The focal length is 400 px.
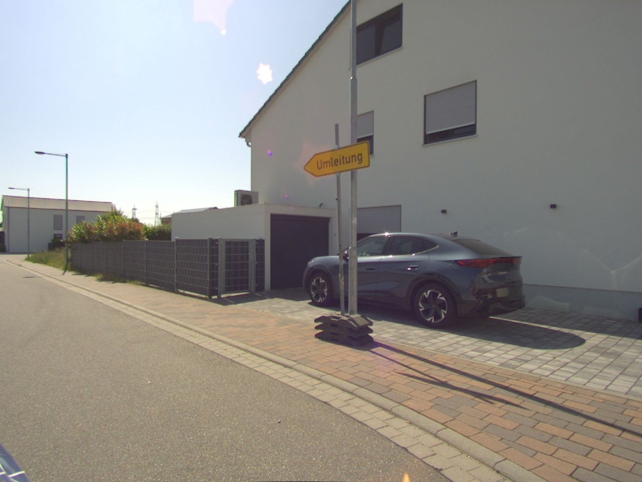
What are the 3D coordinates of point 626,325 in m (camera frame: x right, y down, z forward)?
(5.39, 1.44, 7.36)

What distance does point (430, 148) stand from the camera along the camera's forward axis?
10816 millimetres

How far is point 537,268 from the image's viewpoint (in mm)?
8986

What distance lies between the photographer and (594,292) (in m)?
8.28

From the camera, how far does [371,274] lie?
7612 mm

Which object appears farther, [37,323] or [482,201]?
[482,201]

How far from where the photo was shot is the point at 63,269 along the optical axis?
71.2 feet

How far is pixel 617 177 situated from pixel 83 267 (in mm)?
21585

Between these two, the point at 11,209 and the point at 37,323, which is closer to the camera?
the point at 37,323

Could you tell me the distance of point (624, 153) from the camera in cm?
795

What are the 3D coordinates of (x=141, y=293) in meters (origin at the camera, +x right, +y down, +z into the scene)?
(-5.09, 1.44, 11.07)

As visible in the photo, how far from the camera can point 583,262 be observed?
8394 mm

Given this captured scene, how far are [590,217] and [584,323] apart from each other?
2207mm

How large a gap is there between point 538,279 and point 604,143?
9.60 ft

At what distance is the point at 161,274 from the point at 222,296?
3157mm

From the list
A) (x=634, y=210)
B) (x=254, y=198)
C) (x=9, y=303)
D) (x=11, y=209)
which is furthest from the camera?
(x=11, y=209)

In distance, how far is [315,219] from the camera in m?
12.6

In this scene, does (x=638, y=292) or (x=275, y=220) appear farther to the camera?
(x=275, y=220)

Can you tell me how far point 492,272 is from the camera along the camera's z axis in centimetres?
627

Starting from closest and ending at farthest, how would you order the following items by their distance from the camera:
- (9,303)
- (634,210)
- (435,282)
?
(435,282), (634,210), (9,303)

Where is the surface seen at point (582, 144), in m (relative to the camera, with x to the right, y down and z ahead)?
(5.32, -1.91, 8.43)

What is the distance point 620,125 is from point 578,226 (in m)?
2.01

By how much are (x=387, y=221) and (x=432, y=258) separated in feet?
16.7
